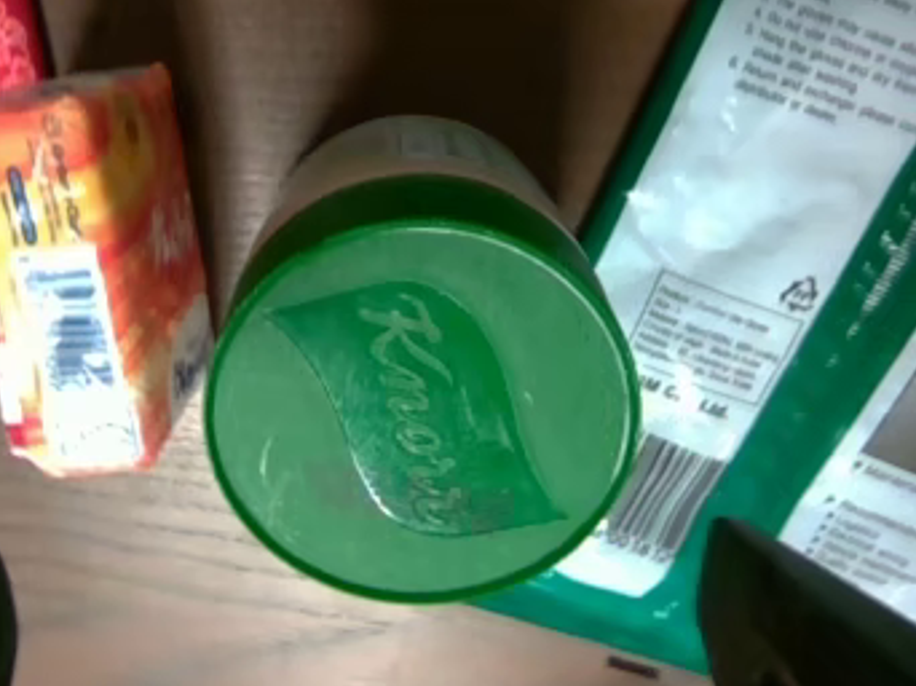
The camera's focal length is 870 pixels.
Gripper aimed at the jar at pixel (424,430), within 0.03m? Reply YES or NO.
YES

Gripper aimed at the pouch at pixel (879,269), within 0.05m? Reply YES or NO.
NO

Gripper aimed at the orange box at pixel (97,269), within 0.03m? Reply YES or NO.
NO

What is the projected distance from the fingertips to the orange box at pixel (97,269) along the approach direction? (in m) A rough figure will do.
about 0.07m

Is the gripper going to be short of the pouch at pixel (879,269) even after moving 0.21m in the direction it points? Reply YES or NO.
NO

